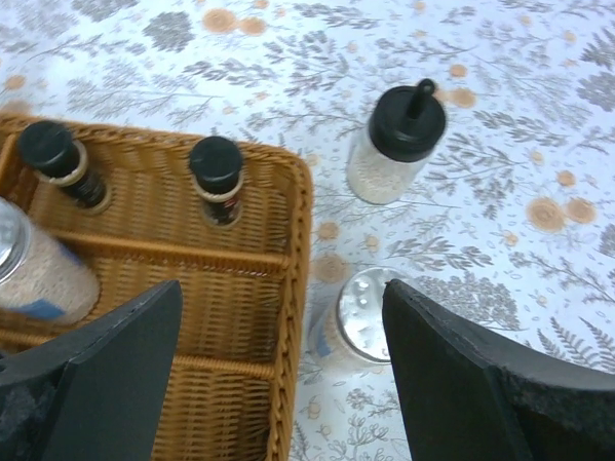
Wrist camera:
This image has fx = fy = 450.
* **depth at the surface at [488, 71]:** 54.4 centimeters.
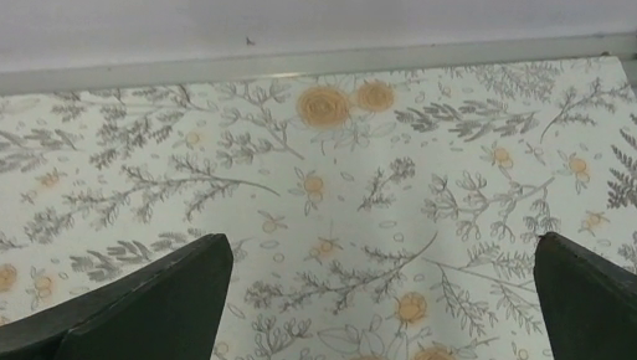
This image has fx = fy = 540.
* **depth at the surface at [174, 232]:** 36.1 centimeters.
